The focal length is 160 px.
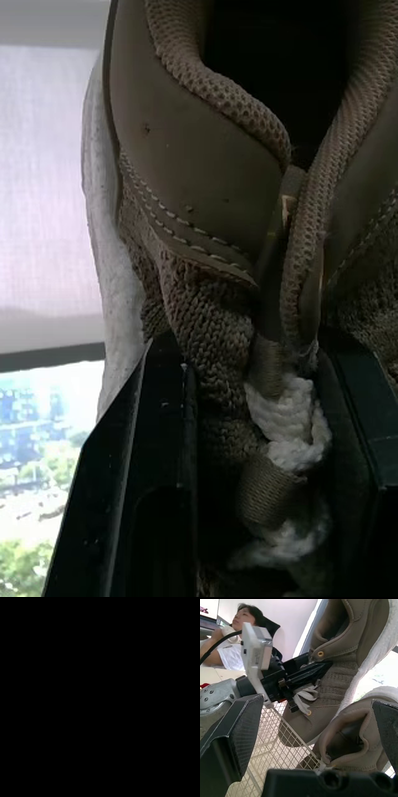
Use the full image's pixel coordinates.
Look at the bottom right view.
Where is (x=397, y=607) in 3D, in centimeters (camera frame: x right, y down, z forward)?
(9.8, -9.0, 15.6)

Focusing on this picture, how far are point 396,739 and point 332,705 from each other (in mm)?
135

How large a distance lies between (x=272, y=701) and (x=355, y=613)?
0.14 metres

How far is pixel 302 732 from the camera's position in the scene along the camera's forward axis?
235 mm

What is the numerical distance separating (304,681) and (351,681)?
58 mm

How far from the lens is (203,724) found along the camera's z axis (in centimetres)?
20.7

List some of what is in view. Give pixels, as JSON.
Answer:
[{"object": "person", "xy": [232, 656]}]

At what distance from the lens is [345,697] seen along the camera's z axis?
0.20 meters

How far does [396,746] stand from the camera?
0.07 meters

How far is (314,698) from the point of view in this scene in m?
0.22

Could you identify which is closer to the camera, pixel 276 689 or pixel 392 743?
pixel 392 743

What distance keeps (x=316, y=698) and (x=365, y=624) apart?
0.339 feet

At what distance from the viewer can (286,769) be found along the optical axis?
0.160ft

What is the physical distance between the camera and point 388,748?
3.20 inches

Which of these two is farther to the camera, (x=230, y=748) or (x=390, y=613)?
(x=390, y=613)

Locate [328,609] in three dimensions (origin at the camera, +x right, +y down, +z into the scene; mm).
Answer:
(33, -99, 177)

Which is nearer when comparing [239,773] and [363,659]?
[239,773]

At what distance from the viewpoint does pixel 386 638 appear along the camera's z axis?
0.17m
